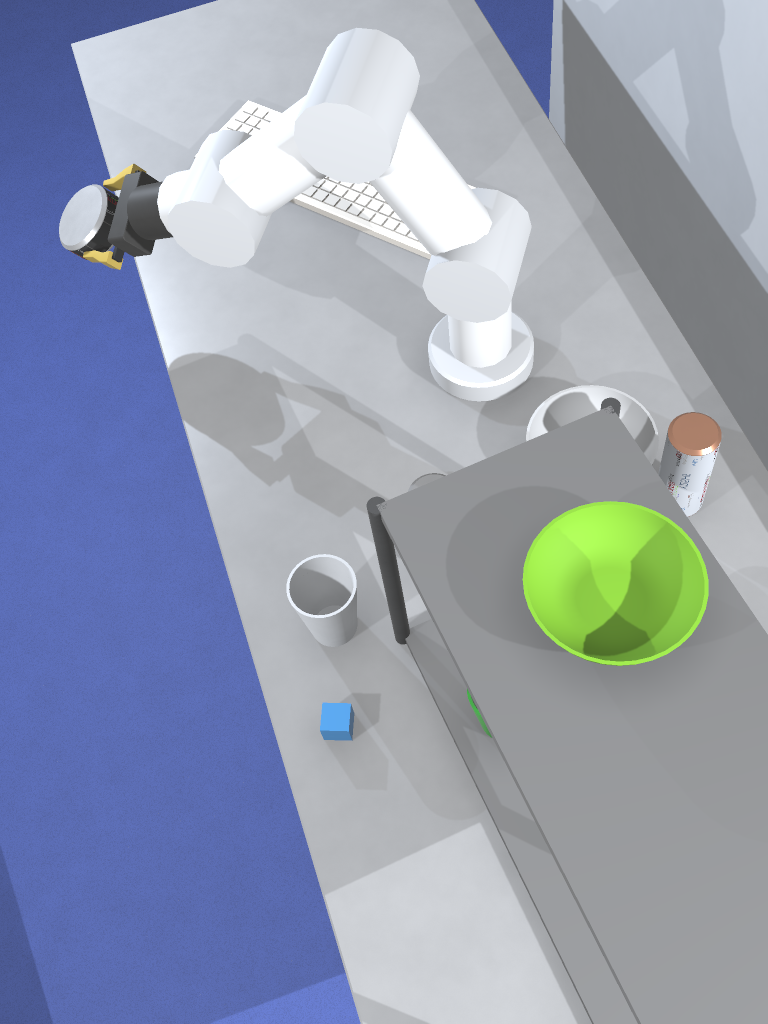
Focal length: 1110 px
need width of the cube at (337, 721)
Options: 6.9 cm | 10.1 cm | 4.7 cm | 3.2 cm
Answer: 3.2 cm
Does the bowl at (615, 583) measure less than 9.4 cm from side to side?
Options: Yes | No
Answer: No
